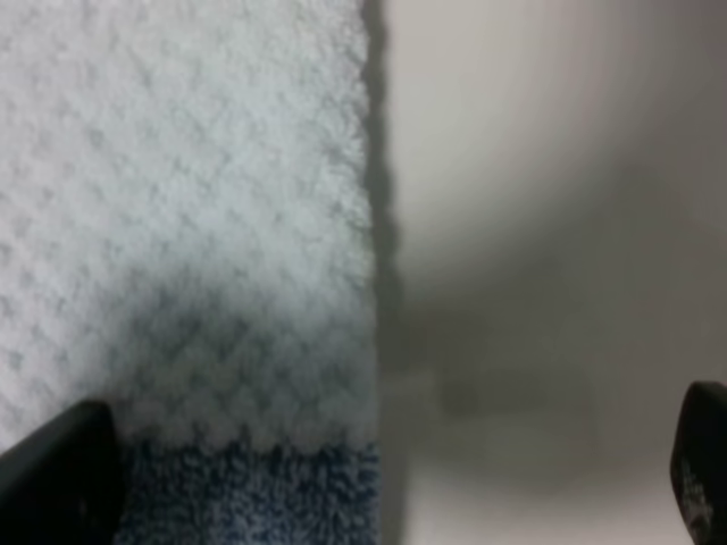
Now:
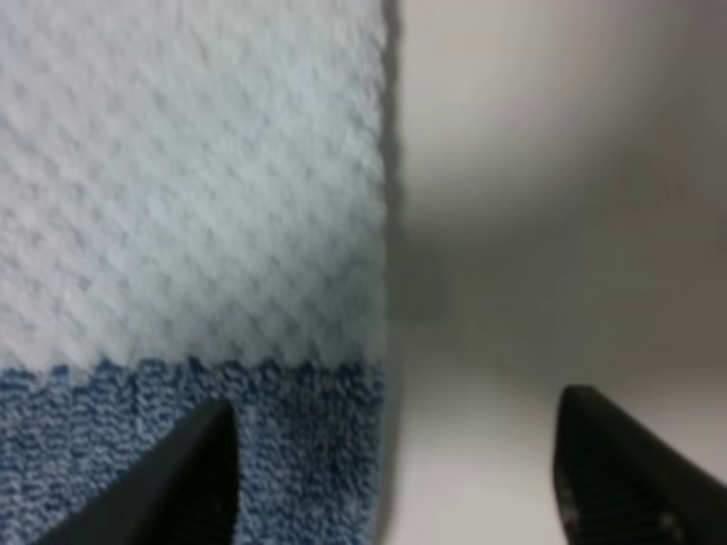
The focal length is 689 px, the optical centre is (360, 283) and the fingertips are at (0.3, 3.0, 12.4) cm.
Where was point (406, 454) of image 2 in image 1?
out of view
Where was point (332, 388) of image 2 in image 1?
[310, 480]
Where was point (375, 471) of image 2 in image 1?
out of view
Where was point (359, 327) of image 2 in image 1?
[341, 403]
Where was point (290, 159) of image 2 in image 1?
[255, 202]
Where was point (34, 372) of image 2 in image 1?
out of view
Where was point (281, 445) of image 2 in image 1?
out of view
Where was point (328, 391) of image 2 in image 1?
[307, 483]
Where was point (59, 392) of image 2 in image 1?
out of view
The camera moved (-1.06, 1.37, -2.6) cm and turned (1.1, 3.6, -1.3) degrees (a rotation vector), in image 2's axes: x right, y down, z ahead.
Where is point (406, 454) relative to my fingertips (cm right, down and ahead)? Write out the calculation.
In image 1: out of view, so can't triangulate
Depth ≈ 15.9 cm
Right of the camera = (x − centre x) × depth ÷ focal length = (406 − 360) × 15.9 ÷ 689 = 1.1 cm
Down from the camera = (y − centre y) × depth ÷ focal length = (454 − 283) × 15.9 ÷ 689 = 3.9 cm
Offset = (right, down, depth) − fingertips = (1.1, 3.9, 15.9) − (0.3, 3.0, 12.4) = (0.8, 0.9, 3.5) cm
Between the fingers? no
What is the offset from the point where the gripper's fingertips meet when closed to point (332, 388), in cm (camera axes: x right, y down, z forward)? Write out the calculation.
In image 1: (310, 480)
Lens distortion: small
Corrected for the turn = (310, 480) rotated by (-1.1, -3.6, 1.3) degrees = (261, 494)
Disparity in y = 494 − 388 = 106 px
Pixels from centre = 494 − 283 = 211 px
Depth = (focal length × move down − pixels from centre × move ahead) ÷ disparity = (689 × 1.37 − 211 × (-2.6)) ÷ 106 = (943.93 − (-548.6)) ÷ 106 = 1492.53 ÷ 106 = 14.1 cm
Right of the camera = (x − centre x) × depth ÷ focal length = (332 − 360) × 14.1 ÷ 689 = -0.6 cm
Down from the camera = (y − centre y) × depth ÷ focal length = (388 − 283) × 14.1 ÷ 689 = 2.1 cm
Offset = (right, down, depth) − fingertips = (-0.6, 2.1, 14.1) − (0.3, 3.0, 12.4) = (-0.9, -0.9, 1.7) cm
Between the fingers? no
